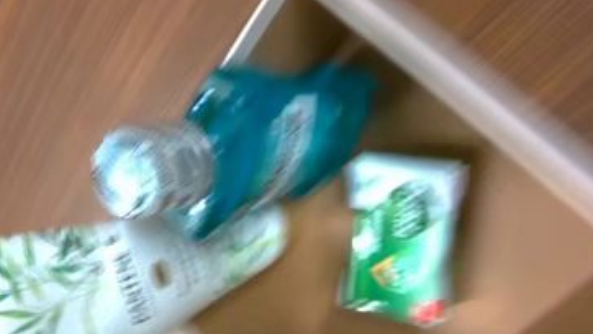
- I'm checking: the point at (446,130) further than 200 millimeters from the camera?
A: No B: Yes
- B
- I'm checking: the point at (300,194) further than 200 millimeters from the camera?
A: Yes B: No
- A
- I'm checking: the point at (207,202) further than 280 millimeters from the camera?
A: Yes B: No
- B
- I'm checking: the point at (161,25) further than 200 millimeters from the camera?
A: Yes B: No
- A
